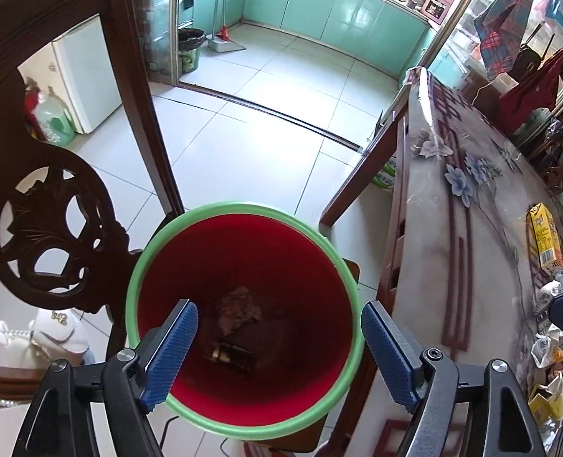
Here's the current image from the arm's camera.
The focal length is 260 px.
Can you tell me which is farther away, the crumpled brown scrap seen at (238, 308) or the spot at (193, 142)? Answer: the spot at (193, 142)
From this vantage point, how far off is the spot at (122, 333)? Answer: 32.8 cm
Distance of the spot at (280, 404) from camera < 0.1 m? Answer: nope
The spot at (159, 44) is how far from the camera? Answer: 108.4 cm
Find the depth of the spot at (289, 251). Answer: 32.0 cm
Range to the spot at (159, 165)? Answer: 32.6 cm
